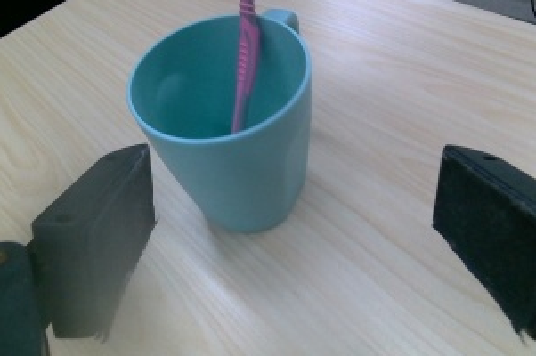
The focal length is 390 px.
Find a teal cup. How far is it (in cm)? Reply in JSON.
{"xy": [239, 171], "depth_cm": 17.2}
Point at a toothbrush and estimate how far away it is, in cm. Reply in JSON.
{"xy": [248, 56], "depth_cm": 19.7}
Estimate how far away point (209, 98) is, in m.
0.239
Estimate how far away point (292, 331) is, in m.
0.198
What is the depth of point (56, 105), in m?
0.335
